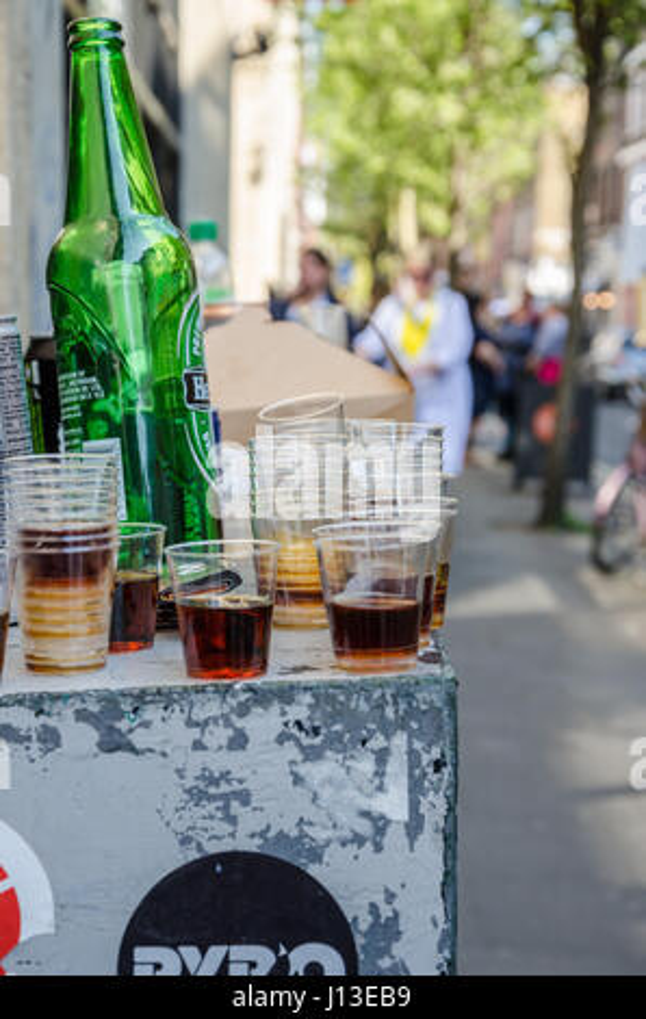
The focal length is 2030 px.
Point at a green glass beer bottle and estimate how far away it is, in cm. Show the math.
Position in the image: (126, 304)
Opposite edges: (87, 18), (170, 538)
Size in pixels = √((170 − 87)² + (538 − 18)²) = 527 px
Actual size ≈ 25.3 cm
Depth = focal length × actual size ÷ size in pixels = 2030 × 25.3 ÷ 527 = 97.5 cm
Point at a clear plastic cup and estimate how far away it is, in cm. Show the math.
Position in the image: (441, 577)
Opposite edges: (432, 662), (449, 497)
Size in pixels = √((449 − 432)² + (662 − 497)²) = 166 px
Actual size ≈ 7.9 cm
Depth = focal length × actual size ÷ size in pixels = 2030 × 7.9 ÷ 166 = 96.6 cm
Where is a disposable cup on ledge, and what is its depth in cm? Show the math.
Position in the image: (373, 592)
Opposite edges: (369, 523), (378, 671)
Size in pixels = √((378 − 369)² + (671 − 523)²) = 148 px
Actual size ≈ 6.7 cm
Depth = focal length × actual size ÷ size in pixels = 2030 × 6.7 ÷ 148 = 91.9 cm
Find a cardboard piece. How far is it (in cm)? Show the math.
Position in the image: (291, 371)
Opposite edges: (207, 358), (412, 395)
Size in pixels = √((412 − 207)² + (395 − 358)²) = 208 px
Actual size ≈ 12.1 cm
Depth = focal length × actual size ÷ size in pixels = 2030 × 12.1 ÷ 208 = 118.1 cm
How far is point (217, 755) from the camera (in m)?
0.907
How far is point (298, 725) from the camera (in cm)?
91.0
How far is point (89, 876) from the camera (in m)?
0.911
